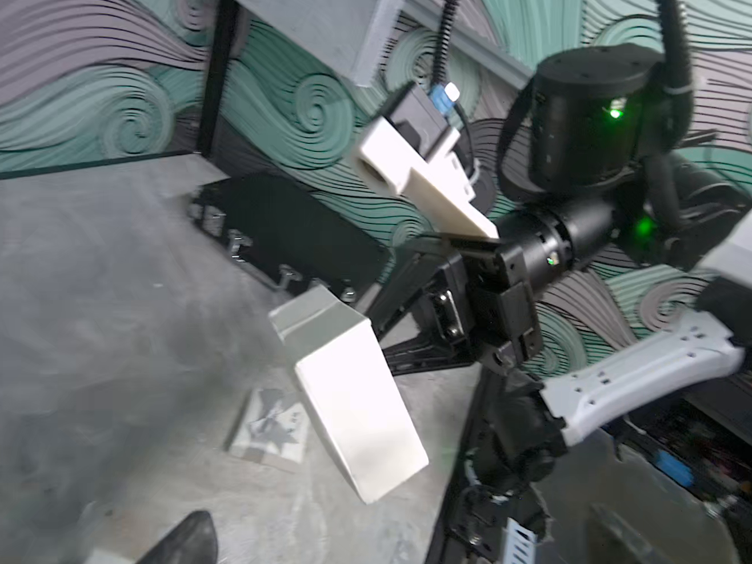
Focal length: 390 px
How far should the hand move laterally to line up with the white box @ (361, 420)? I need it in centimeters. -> left 1.5 centimeters
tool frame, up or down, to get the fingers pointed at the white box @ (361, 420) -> down
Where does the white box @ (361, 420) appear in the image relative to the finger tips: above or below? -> above
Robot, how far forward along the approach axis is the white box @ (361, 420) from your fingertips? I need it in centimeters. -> 5.7 centimeters
